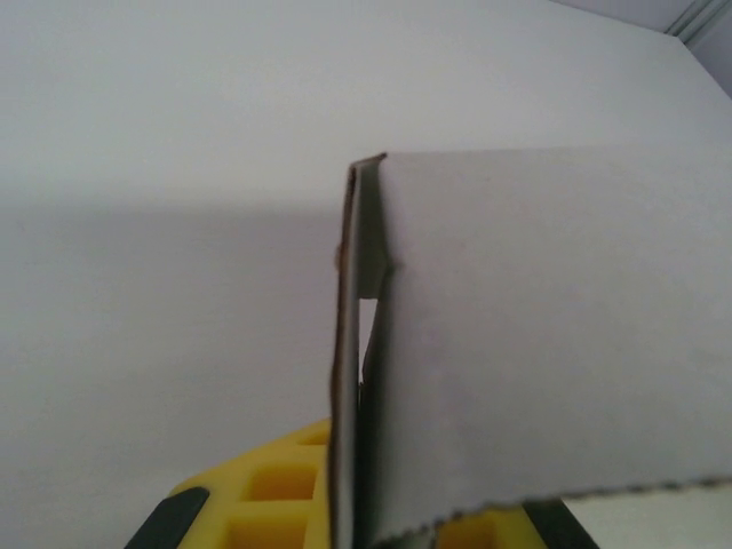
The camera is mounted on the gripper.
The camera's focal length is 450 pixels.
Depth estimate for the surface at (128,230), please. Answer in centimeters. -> Around 21.6cm
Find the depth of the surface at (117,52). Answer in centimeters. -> Around 27.1cm
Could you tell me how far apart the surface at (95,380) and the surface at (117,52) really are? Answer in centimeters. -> Around 20.5cm
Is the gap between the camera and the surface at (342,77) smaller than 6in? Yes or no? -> No
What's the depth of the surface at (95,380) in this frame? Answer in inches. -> Around 7.1in
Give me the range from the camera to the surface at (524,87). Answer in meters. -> Around 0.428m
